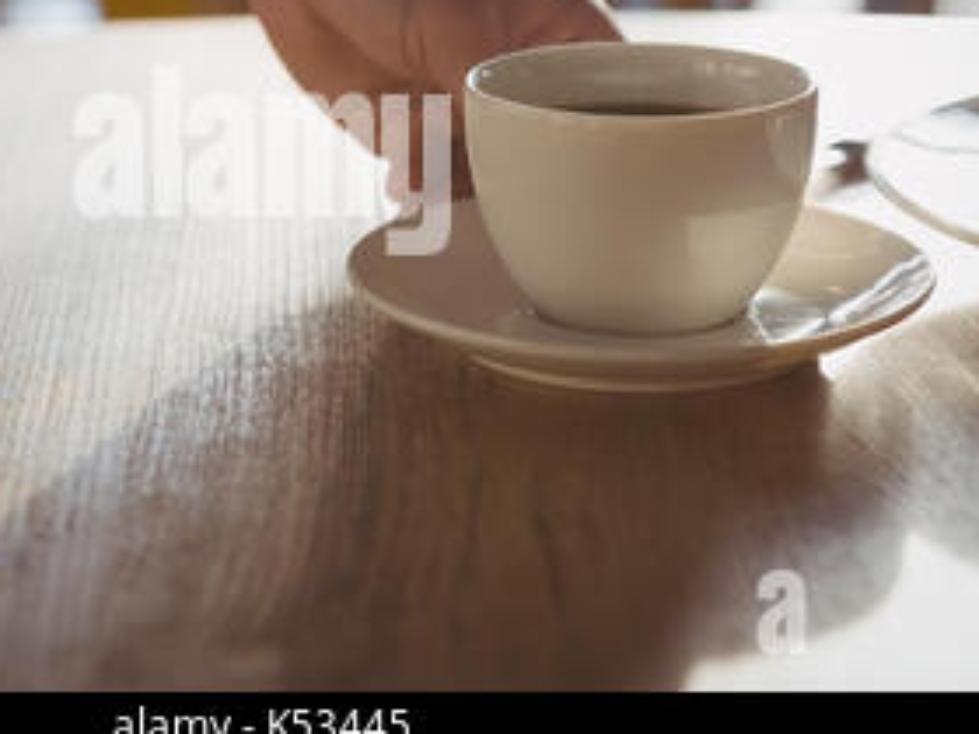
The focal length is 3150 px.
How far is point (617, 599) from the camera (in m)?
0.749
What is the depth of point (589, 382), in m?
0.856
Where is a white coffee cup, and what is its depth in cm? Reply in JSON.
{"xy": [641, 180], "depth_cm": 84.2}
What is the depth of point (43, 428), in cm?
85.9
